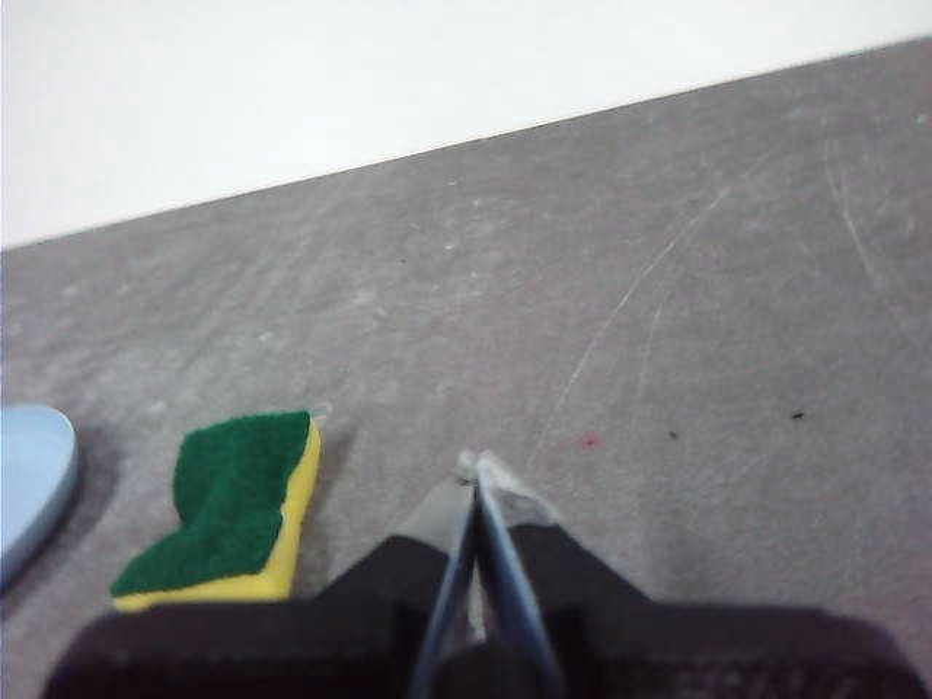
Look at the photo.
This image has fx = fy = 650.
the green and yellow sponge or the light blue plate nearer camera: The green and yellow sponge.
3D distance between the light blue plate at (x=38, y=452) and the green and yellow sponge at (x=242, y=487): 0.195 metres.
